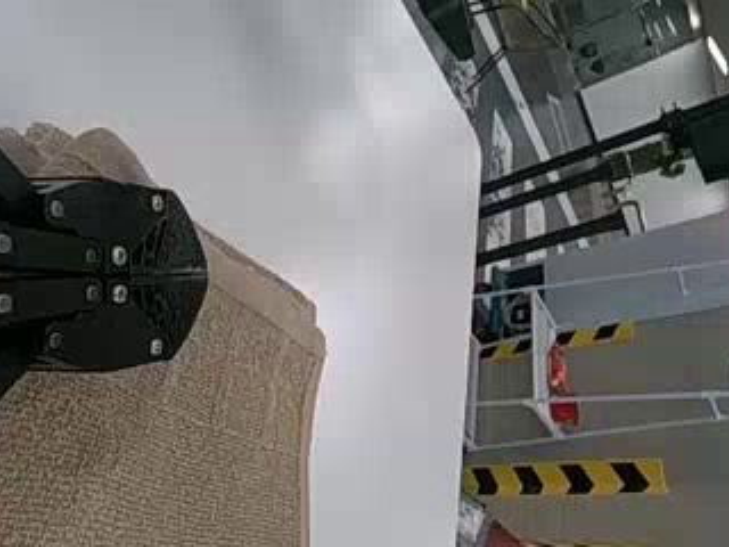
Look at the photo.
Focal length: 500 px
Q1. Find the depth of the point at (675,390). Use feet.
A1. 6.1 ft

Q2. Find the depth of the point at (26,151). Use feet.
A2. 0.6 ft

Q3. Find the depth of the point at (643,377). Use feet.
A3. 6.4 ft

Q4. Find the depth of the point at (629,356). Use feet.
A4. 6.7 ft

Q5. Find the depth of the point at (481,270). Use feet.
A5. 9.1 ft

Q6. Find the depth of the point at (55,454). Use feet.
A6. 0.6 ft

